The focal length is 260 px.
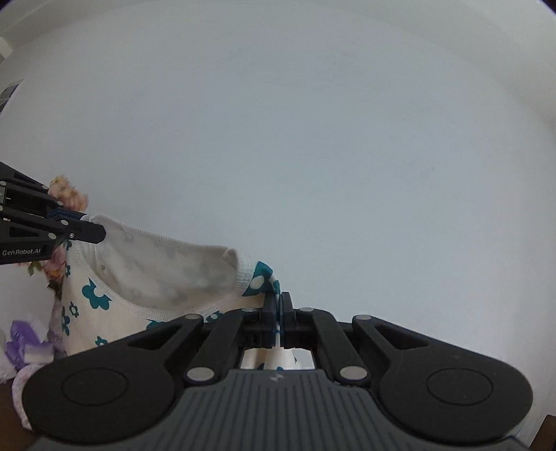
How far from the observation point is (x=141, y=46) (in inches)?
33.10

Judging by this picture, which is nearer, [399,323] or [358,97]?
[399,323]

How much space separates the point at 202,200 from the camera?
69.7cm

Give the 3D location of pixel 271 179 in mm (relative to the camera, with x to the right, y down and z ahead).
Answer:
(-17, -127, 707)

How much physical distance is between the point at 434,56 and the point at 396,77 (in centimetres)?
33.0

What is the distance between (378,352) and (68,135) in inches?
46.61

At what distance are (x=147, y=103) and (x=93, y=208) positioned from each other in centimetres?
40.5

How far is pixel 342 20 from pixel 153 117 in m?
0.887

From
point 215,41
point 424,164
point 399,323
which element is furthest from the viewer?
point 215,41

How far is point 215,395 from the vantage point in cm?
4.7

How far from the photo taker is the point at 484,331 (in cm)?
60.1

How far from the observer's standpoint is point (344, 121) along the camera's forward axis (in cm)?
74.4

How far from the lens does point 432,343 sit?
0.063 meters

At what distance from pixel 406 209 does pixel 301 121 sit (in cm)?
40.4

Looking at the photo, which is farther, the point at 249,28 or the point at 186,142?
the point at 249,28

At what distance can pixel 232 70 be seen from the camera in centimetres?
78.9

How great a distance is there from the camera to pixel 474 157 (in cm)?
72.3

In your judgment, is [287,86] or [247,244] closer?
[247,244]

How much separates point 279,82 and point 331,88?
171 millimetres

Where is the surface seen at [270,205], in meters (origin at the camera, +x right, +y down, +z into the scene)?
(-0.019, -0.052, 0.691)

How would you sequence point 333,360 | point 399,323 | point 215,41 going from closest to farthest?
point 333,360 → point 399,323 → point 215,41

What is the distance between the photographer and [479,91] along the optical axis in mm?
795

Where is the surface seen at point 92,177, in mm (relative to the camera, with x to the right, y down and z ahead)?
(-630, -171, 716)
